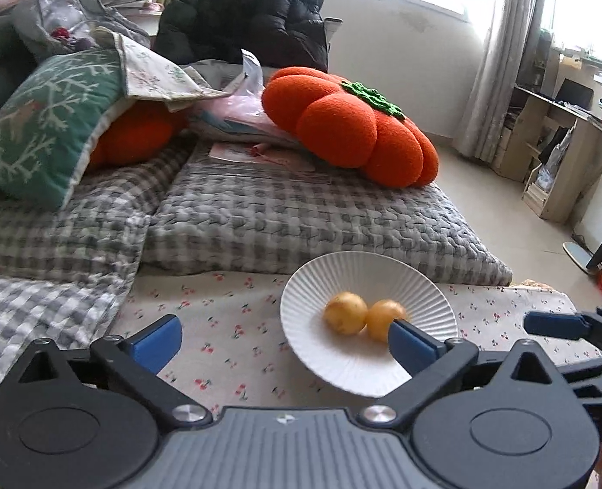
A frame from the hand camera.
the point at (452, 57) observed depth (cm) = 188
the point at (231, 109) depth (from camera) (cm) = 59
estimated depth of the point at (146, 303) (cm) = 37
